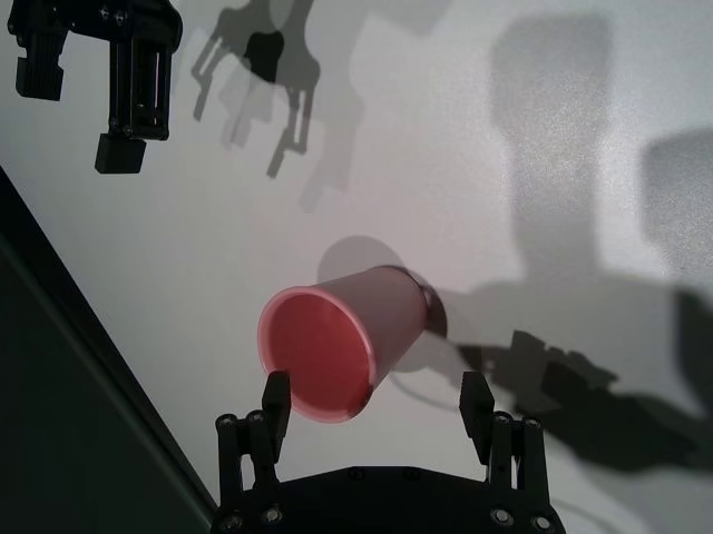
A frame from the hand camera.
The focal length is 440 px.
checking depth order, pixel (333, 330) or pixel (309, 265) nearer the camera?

pixel (333, 330)

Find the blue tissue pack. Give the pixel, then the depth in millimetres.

not found

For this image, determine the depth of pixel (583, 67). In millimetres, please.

195 millimeters

